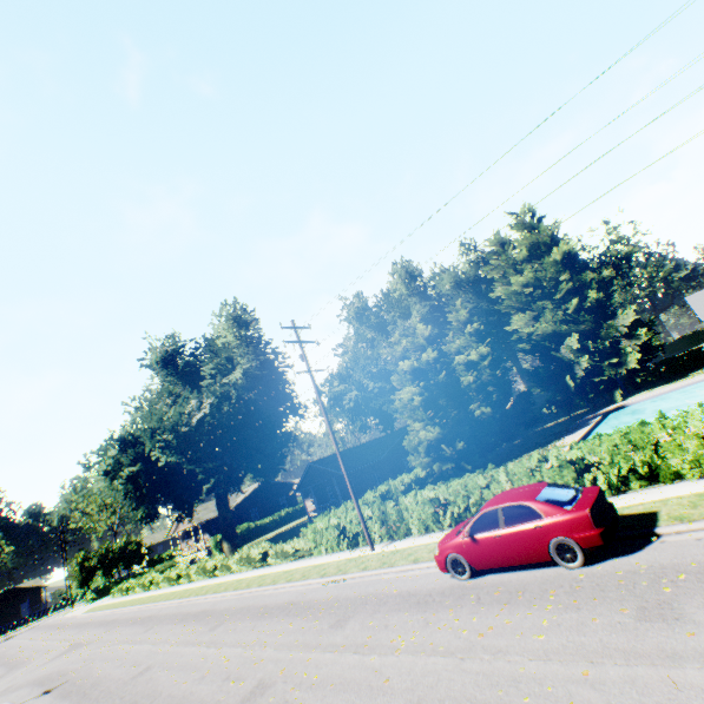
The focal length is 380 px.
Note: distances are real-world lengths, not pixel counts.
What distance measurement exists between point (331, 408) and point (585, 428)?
105ft

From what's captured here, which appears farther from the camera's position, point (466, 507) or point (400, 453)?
point (400, 453)

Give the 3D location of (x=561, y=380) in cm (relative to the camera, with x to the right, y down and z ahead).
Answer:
(2282, 311, 4040)

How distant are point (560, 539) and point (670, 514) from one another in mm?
2838

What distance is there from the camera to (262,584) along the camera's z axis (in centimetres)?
1985

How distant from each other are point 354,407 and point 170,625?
3439cm

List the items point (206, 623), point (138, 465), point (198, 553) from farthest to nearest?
point (198, 553), point (138, 465), point (206, 623)

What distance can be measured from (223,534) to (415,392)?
24879 millimetres

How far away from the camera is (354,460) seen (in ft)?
124

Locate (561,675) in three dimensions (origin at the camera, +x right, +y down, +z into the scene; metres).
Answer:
(3.09, 4.75, 5.57)

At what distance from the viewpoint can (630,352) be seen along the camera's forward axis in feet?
123

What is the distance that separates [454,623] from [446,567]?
2.43 metres

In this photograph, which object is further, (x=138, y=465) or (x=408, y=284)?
(x=408, y=284)

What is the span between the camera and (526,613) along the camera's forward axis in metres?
7.49

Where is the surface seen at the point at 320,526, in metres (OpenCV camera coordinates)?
(-1.72, 9.65, 21.11)

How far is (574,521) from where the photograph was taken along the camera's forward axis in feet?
27.6

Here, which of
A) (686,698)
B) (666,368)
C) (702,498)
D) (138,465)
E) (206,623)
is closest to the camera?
(686,698)

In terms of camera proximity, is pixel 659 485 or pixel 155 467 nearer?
pixel 659 485

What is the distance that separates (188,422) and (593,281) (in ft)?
140

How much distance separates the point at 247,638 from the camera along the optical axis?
12844 millimetres

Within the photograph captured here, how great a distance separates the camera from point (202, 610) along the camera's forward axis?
20143mm

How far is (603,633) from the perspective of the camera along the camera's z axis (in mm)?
6044

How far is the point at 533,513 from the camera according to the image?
9104 mm
